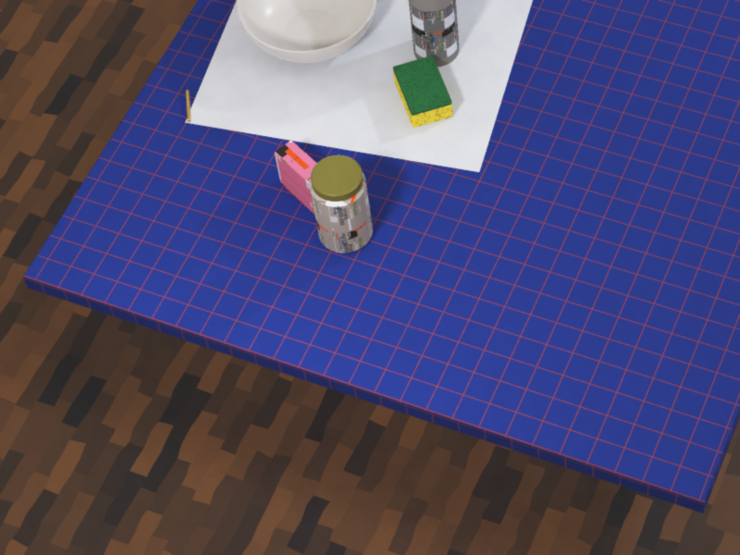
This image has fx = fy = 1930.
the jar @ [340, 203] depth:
7.9 feet
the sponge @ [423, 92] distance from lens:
8.5 feet
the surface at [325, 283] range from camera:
8.1 feet
